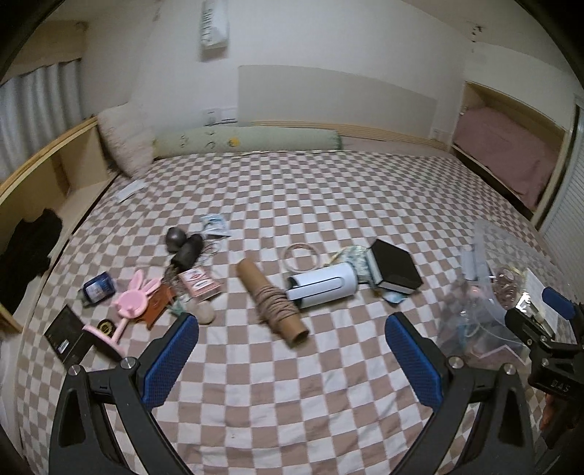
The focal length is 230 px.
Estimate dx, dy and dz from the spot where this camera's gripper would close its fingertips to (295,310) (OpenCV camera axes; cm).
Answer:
(1.0, 6.4, 23.4)

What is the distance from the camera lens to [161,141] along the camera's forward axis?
0.816 metres

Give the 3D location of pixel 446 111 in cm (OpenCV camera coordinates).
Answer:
(101.7, -90.0, 97.2)

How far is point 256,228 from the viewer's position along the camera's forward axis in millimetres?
569

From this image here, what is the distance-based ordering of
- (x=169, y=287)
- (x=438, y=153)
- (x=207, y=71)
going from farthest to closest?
1. (x=438, y=153)
2. (x=207, y=71)
3. (x=169, y=287)

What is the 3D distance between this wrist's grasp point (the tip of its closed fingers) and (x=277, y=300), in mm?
244

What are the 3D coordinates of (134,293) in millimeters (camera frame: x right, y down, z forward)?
(-320, 89, 378)

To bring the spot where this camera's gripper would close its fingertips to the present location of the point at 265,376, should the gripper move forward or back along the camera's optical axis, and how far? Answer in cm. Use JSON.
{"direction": "forward", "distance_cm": 18.9}

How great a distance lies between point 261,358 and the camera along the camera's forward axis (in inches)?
13.54

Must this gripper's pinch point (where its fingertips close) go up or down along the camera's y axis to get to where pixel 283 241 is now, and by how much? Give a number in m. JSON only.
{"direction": "up", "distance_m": 0.057}

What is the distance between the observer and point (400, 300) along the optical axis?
0.423 meters

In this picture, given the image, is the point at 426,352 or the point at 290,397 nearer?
the point at 426,352

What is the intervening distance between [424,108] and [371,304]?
1.283 meters

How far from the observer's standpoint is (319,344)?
361 millimetres

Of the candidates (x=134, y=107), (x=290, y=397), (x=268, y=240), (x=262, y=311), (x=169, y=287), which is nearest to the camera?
(x=290, y=397)

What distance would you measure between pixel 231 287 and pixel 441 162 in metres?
1.295

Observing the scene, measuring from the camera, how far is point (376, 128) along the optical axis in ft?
3.483

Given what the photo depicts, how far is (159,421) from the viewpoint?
0.762ft

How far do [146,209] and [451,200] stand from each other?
1.145m

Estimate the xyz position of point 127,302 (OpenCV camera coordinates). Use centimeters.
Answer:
(-32.4, 10.4, 35.5)

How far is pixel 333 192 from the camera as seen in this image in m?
0.716

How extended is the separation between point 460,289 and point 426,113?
1.216 m

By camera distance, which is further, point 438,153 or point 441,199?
point 438,153

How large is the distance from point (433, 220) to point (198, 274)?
0.722 meters

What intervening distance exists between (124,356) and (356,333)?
1.351 ft

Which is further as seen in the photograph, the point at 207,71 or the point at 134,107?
the point at 207,71

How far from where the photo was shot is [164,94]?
752 mm
